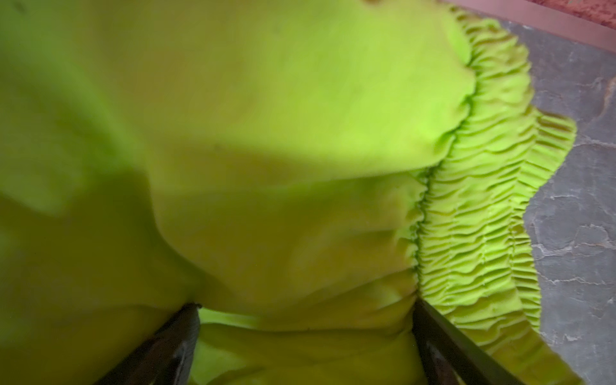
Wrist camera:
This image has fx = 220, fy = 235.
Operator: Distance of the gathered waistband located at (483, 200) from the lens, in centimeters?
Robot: 8.3
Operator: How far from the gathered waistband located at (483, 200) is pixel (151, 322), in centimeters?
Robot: 12.8
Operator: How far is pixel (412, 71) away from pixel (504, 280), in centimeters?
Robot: 9.1
